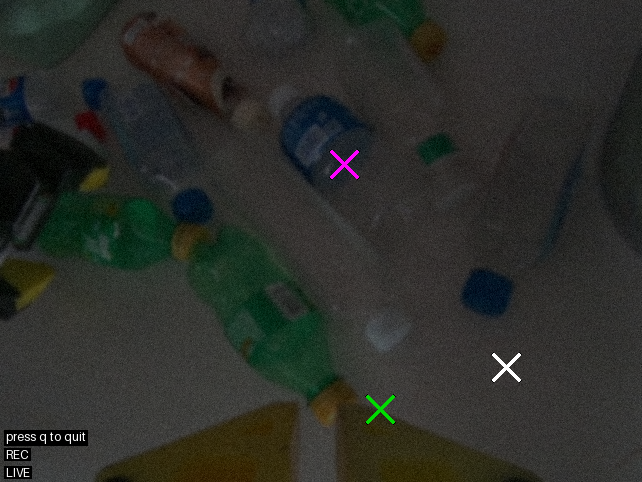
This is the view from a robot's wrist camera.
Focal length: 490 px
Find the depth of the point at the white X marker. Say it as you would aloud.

Thirty-four centimetres

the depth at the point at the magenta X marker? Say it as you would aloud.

Thirty-seven centimetres

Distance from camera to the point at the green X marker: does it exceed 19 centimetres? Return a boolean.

True

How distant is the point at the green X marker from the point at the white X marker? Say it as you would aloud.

Nine centimetres

